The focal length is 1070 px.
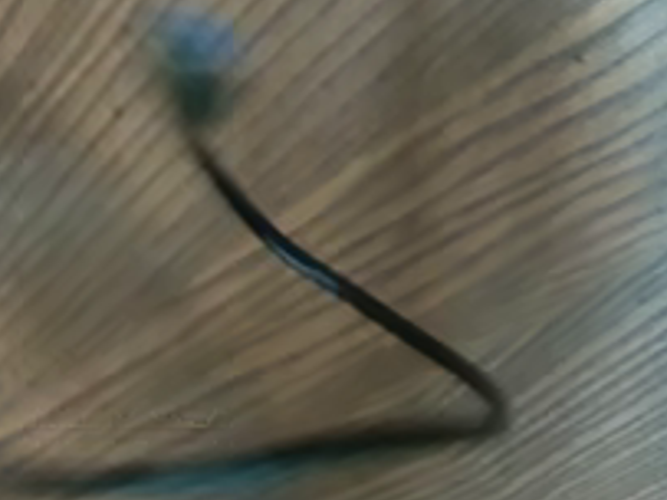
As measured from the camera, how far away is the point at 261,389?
37.9 centimetres

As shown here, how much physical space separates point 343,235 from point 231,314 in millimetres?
55

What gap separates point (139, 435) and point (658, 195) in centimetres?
21.6

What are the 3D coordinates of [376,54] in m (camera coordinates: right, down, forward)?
(0.014, -0.060, 0.323)

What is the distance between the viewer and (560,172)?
30.6 cm

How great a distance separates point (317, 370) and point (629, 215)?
0.121m

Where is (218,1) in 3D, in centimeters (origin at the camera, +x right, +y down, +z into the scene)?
(-3.7, -8.1, 34.4)

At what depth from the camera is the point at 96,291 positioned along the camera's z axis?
0.402 m

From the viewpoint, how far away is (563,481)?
33.4cm

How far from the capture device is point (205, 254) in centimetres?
37.4

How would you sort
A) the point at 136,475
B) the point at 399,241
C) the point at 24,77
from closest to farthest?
1. the point at 399,241
2. the point at 24,77
3. the point at 136,475

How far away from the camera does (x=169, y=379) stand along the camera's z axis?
0.398m

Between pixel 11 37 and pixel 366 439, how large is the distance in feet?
0.621

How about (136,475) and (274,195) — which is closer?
(274,195)

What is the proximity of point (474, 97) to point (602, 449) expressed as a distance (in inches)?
4.44

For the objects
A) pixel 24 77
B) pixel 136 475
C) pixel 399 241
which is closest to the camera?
pixel 399 241

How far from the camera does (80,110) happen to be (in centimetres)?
38.3

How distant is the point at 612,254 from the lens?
30.6 cm

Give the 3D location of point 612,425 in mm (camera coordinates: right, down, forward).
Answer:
(84, 52, 321)

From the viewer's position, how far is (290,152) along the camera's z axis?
0.347 metres

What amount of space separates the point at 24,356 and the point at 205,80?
0.467 ft

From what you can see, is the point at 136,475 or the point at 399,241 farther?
the point at 136,475
